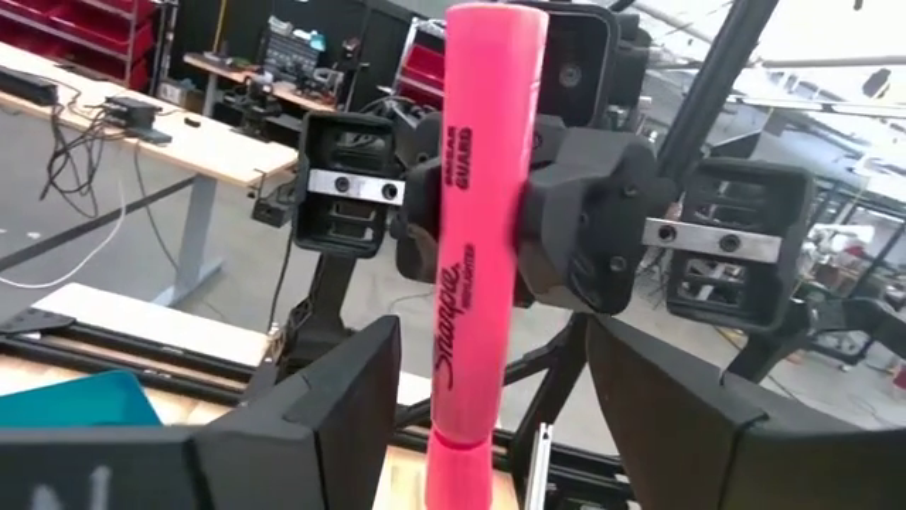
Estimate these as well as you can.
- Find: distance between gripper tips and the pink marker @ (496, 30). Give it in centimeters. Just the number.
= 6.6
